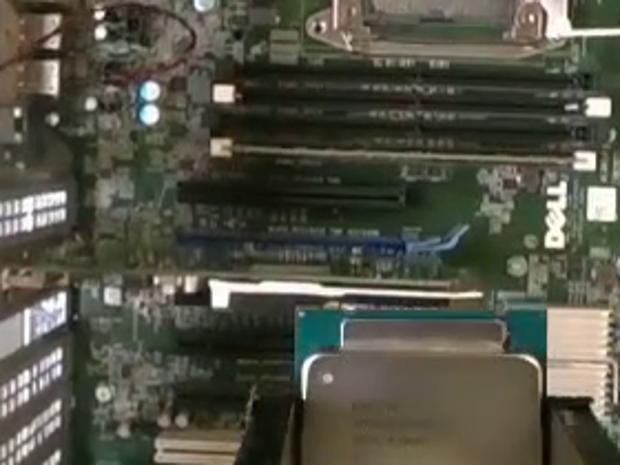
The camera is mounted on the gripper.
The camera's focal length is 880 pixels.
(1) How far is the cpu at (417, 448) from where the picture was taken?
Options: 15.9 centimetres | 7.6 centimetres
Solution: 15.9 centimetres
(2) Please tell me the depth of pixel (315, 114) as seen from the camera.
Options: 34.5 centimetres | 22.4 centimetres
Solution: 34.5 centimetres
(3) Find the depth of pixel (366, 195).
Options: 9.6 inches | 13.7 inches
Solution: 13.7 inches
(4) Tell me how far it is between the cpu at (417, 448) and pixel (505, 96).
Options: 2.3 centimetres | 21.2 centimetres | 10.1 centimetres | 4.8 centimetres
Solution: 21.2 centimetres
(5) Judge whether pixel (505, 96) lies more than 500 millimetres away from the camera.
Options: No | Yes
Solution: No
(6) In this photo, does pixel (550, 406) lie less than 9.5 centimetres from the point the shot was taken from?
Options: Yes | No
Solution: No
